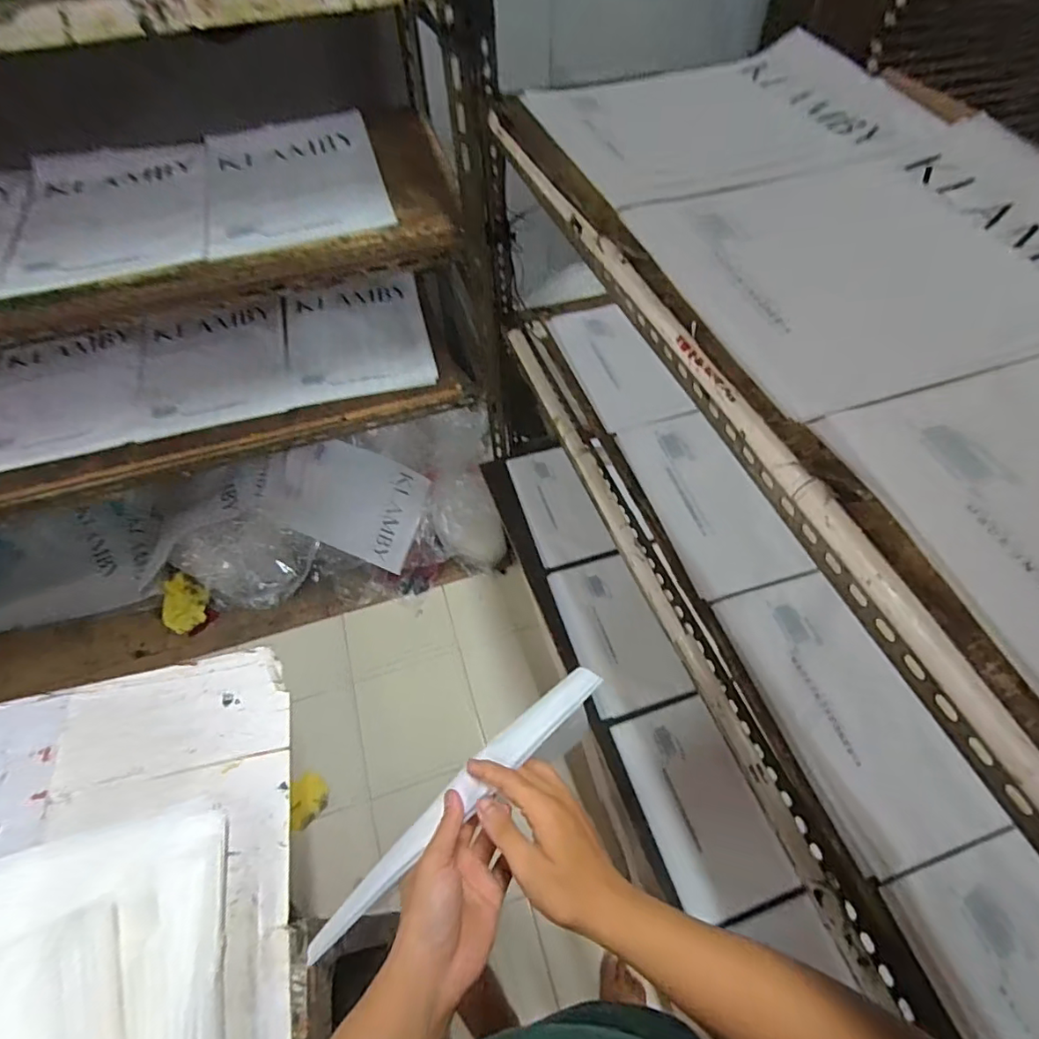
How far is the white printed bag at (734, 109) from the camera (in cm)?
66.2
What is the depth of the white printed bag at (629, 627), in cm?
106.6
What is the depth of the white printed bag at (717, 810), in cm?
90.2
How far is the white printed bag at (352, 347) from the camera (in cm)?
122.7
